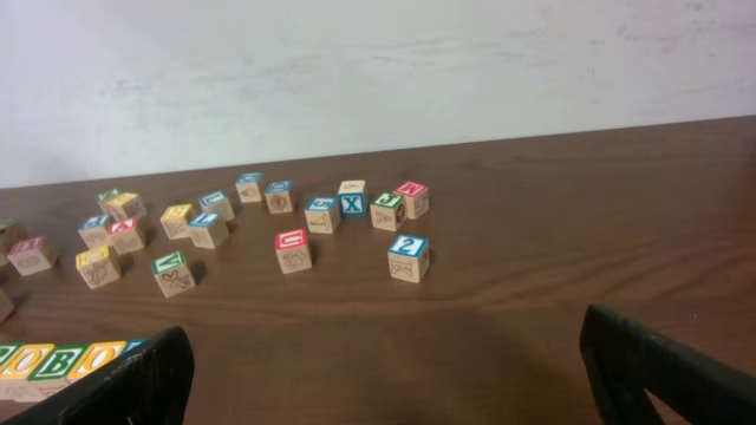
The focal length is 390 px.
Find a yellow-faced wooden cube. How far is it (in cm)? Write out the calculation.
Pixel: (180, 213)
Endpoints: (176, 206), (180, 238)
Apparent span = sqrt((180 - 176)^2 + (238 - 206)^2) = 32 px
Real span ≈ 3.9 cm
Distance from the camera = focal length * real span / apparent span = 390 * 3.9 / 32 = 47.5 cm
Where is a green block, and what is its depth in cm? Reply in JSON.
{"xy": [167, 263], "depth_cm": 37.2}
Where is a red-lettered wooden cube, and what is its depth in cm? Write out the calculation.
Pixel: (32, 257)
Endpoints: (27, 240), (37, 272)
Apparent span = sqrt((37 - 27)^2 + (272 - 240)^2) = 34 px
Real span ≈ 3.8 cm
Distance from the camera = focal length * real span / apparent span = 390 * 3.8 / 34 = 43.6 cm
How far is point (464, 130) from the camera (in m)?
0.597
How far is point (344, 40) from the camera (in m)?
0.535
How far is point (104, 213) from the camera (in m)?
0.523
